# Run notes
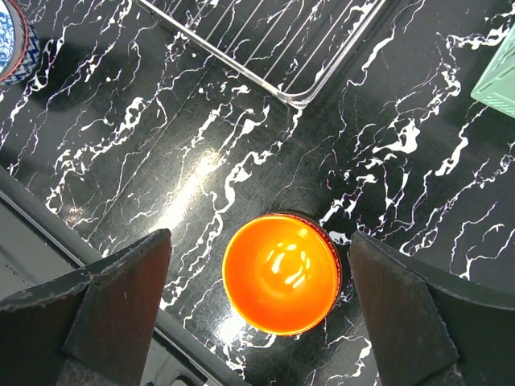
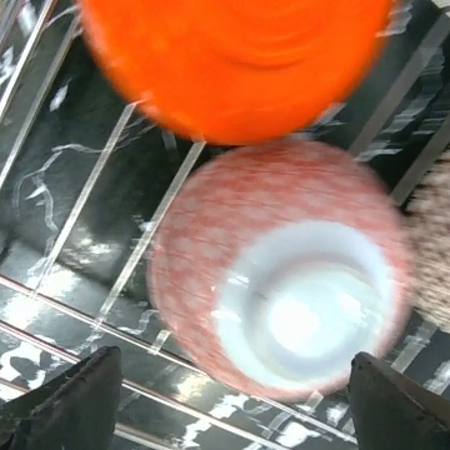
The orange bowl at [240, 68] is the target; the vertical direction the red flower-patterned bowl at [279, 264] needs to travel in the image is up.
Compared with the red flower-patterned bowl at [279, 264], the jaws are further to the left in the image.
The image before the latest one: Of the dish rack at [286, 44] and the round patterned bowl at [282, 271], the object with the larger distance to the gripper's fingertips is the dish rack.
